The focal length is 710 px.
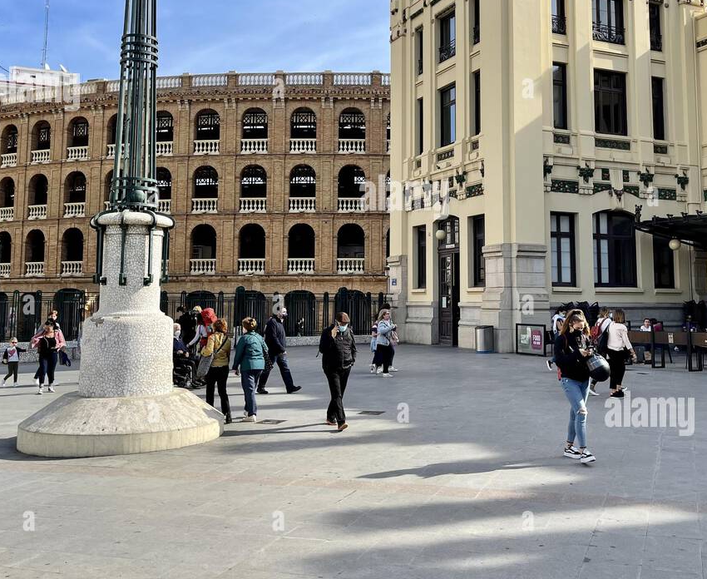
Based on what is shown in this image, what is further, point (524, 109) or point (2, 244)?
point (2, 244)

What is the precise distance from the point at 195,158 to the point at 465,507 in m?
39.3

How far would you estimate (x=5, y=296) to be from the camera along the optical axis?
26.4 m

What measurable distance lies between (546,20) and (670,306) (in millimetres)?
10302

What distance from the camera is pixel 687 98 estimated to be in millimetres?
23563

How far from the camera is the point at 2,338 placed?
27.7 metres

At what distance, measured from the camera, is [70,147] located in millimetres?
44933

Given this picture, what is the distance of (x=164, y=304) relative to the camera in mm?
33087

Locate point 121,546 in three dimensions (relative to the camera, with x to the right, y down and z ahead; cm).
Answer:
(-171, 190, 559)

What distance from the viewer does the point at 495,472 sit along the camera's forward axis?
7556 millimetres

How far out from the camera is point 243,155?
42.5 metres

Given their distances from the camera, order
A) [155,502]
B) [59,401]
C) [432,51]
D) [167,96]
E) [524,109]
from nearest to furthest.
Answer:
[155,502] → [59,401] → [524,109] → [432,51] → [167,96]

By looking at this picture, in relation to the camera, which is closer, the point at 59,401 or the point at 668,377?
the point at 59,401

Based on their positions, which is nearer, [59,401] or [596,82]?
[59,401]

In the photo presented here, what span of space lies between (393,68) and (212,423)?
73.2 feet

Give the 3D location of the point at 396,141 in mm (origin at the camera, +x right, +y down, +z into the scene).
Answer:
(1731, -5950, 28224)

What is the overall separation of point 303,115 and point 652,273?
2585 centimetres

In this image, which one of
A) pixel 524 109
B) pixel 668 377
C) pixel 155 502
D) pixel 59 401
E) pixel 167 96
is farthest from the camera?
pixel 167 96

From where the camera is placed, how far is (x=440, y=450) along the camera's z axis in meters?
8.62

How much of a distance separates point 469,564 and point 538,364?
14.0 meters

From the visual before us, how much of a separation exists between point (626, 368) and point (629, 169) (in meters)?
8.34

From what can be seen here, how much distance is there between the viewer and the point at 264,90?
42.3 m

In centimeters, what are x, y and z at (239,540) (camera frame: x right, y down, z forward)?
(-86, 189, 563)
